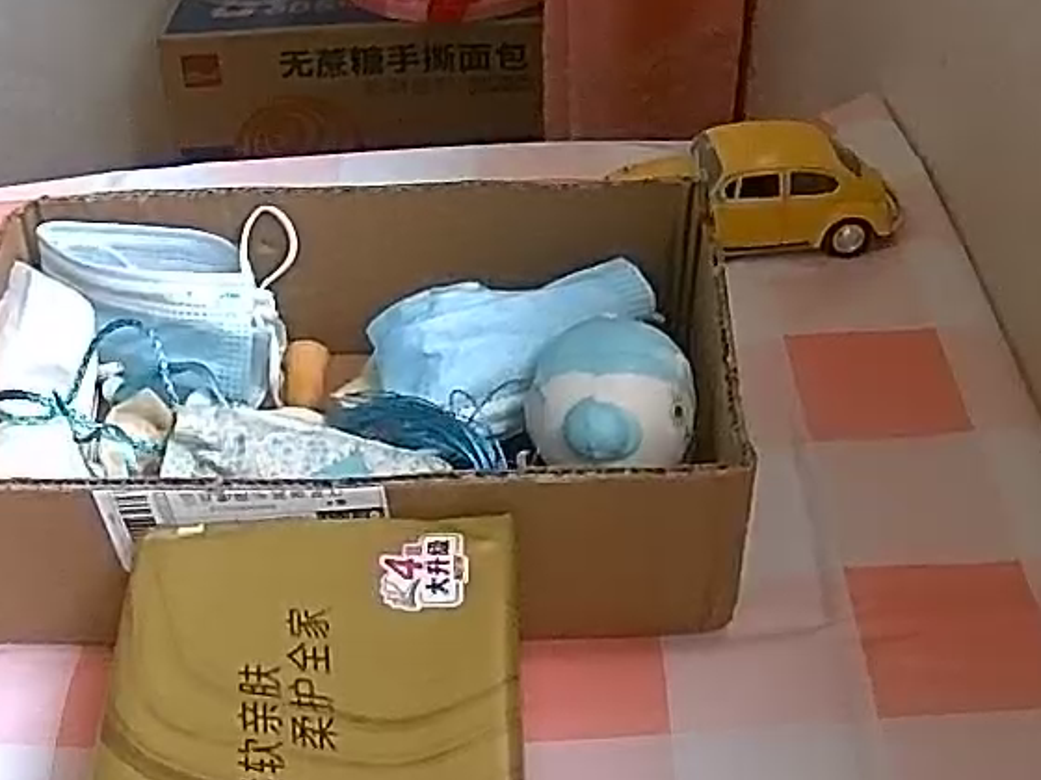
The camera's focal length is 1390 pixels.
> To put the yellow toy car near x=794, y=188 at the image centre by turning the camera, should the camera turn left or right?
right
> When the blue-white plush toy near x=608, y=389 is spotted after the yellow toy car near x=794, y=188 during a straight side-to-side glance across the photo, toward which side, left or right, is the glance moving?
left
